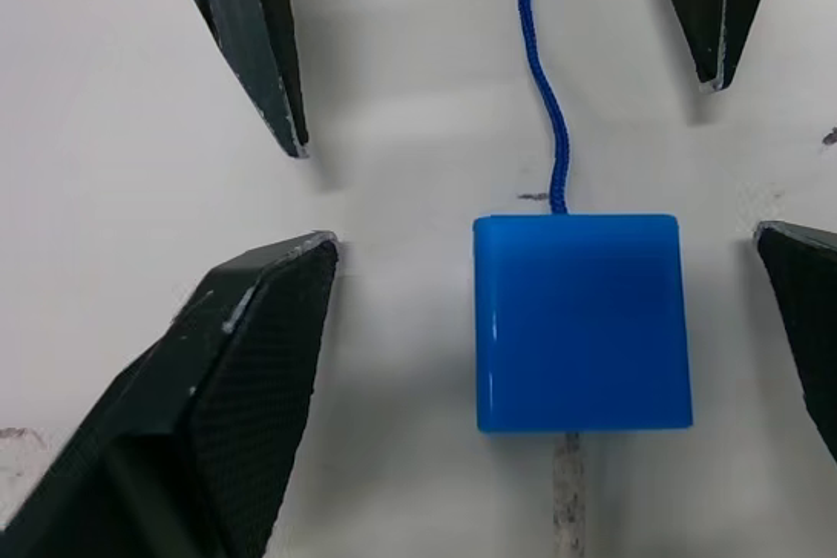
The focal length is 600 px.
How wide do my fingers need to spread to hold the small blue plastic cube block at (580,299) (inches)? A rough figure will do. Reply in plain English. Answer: Looks like 1 inch.
